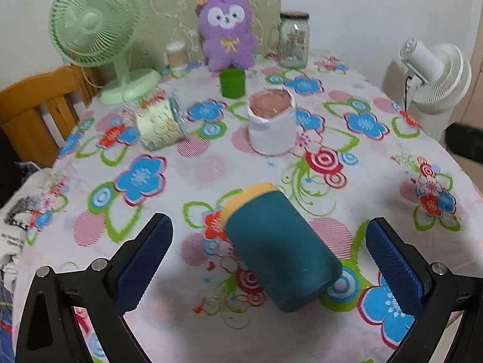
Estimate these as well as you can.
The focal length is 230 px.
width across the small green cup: 4.7 cm.
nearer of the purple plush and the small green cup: The small green cup.
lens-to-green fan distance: 29.5 cm.
